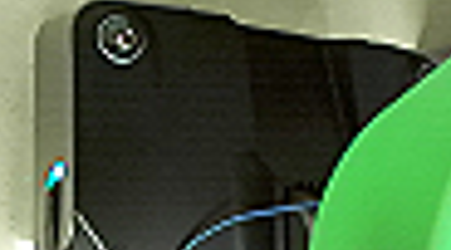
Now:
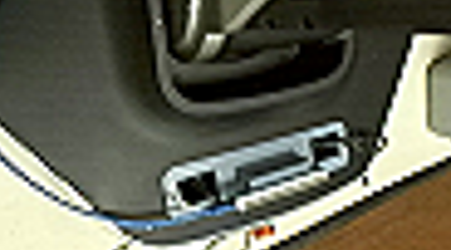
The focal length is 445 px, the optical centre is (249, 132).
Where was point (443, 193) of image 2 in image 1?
out of view
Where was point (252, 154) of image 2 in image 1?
out of view
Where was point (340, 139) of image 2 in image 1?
out of view
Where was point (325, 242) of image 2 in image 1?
out of view
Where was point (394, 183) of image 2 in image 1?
out of view
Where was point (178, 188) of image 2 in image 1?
out of view
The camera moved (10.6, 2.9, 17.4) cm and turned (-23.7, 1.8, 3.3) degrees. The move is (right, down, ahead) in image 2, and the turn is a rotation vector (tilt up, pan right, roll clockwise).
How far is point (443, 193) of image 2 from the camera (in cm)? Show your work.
Match in image 1: out of view, so can't triangulate
Depth by eye ≈ 121.1 cm
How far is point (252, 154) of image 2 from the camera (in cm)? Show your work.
Match in image 1: out of view, so can't triangulate
Depth by eye ≈ 45.3 cm
